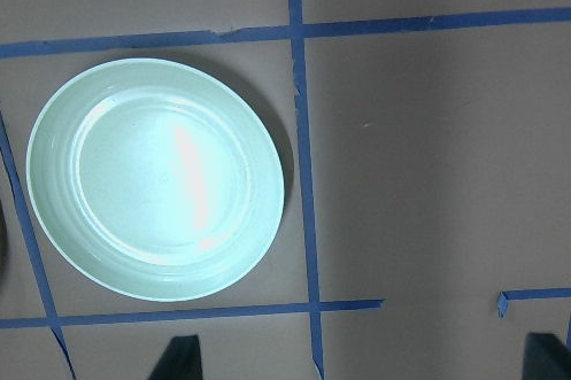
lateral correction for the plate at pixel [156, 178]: Left: 0.151 m
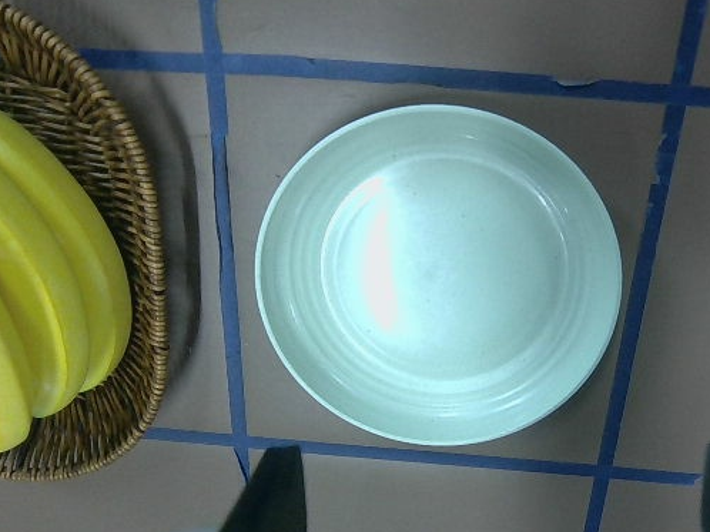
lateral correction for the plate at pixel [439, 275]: Left: 0.025 m
